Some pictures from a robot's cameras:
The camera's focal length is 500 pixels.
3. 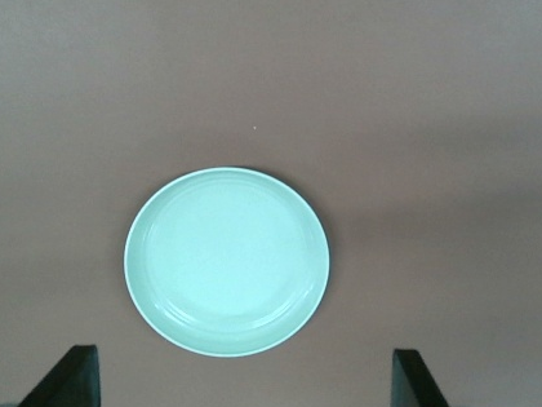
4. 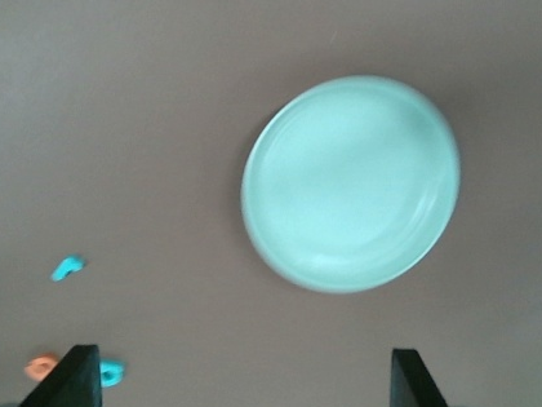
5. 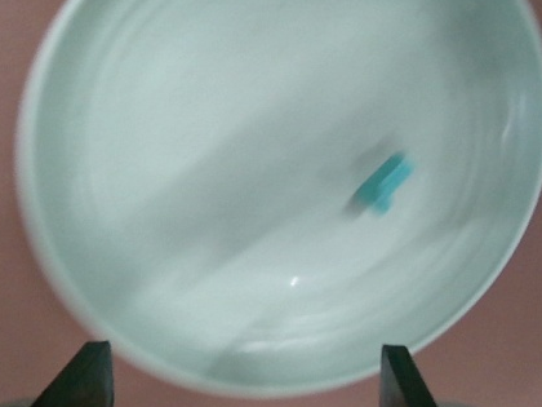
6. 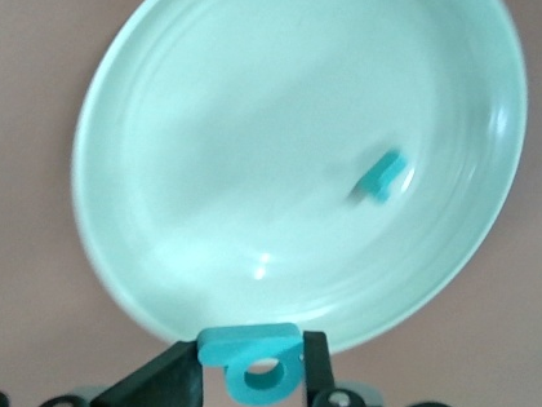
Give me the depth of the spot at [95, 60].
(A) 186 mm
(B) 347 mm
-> (A) 186 mm
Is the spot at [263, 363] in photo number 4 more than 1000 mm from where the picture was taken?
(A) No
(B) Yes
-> (A) No
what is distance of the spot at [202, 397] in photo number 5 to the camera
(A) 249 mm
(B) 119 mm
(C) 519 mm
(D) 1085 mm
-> (A) 249 mm
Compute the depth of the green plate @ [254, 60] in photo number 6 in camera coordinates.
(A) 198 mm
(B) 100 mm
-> (A) 198 mm
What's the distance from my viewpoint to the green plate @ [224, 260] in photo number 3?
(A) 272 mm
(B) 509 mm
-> (B) 509 mm
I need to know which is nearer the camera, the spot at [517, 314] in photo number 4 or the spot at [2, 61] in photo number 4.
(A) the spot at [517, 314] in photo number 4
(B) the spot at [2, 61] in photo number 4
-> (B) the spot at [2, 61] in photo number 4
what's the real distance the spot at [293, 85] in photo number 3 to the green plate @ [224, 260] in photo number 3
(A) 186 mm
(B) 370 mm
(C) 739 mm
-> (A) 186 mm
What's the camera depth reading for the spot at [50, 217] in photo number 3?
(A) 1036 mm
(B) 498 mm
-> (B) 498 mm
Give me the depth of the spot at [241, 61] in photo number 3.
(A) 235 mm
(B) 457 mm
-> (B) 457 mm
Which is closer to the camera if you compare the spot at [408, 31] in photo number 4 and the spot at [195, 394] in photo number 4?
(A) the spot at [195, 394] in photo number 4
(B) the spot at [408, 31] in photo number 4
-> (B) the spot at [408, 31] in photo number 4
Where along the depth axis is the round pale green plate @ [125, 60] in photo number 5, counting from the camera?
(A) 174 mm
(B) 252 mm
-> (A) 174 mm
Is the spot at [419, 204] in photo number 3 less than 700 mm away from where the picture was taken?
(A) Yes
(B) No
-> (A) Yes
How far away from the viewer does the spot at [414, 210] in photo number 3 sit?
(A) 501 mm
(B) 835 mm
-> (A) 501 mm
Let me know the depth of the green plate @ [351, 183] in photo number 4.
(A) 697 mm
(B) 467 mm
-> (B) 467 mm
